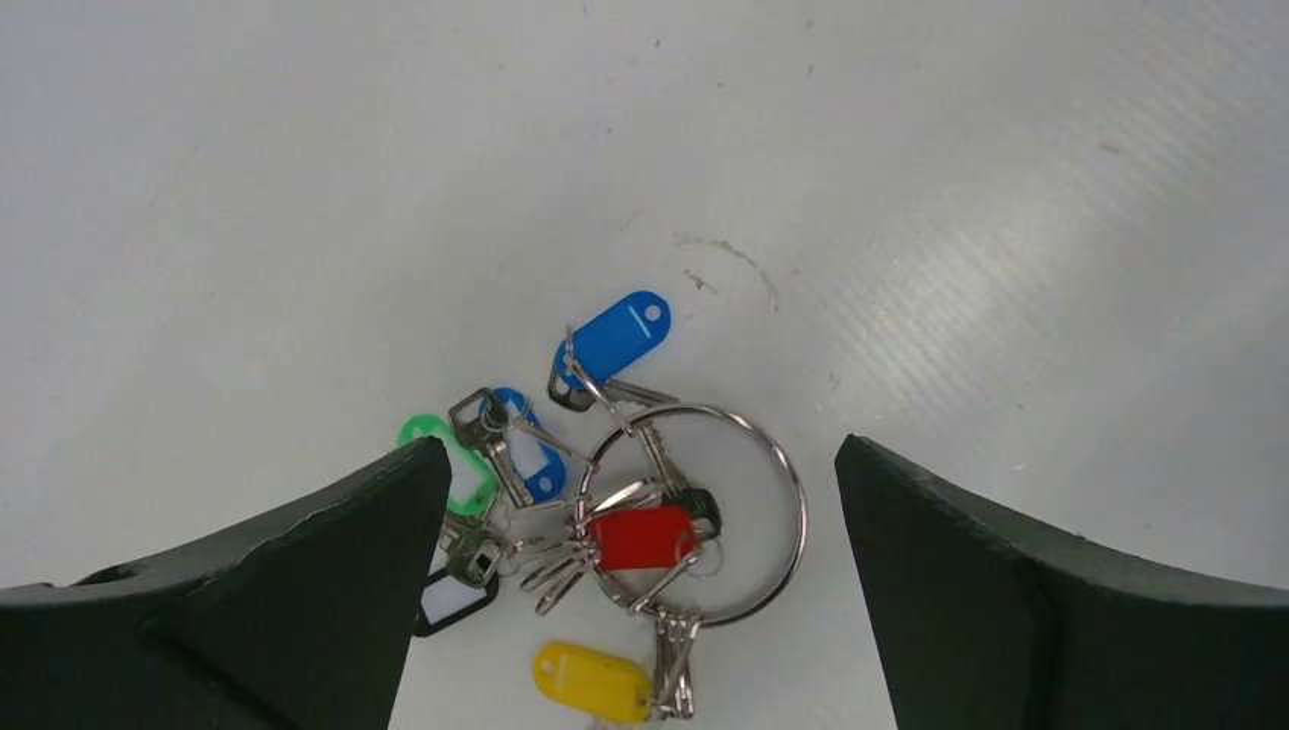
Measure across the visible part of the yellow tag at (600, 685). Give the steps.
True size: about 4.8 cm
Endpoints: (532, 665), (650, 700)
Apparent size = sqrt((650 - 532)^2 + (700 - 665)^2) = 123 px
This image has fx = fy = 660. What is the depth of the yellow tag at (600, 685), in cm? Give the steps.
Distance = focal length * true size / apparent size = 660 * 4.8 / 123 = 25.8 cm
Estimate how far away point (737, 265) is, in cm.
24.2
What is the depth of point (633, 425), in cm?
25.0
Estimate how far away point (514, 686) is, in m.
0.26
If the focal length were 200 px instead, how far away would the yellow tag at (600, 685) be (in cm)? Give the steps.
Distance = focal length * true size / apparent size = 200 * 4.8 / 123 = 7.8 cm
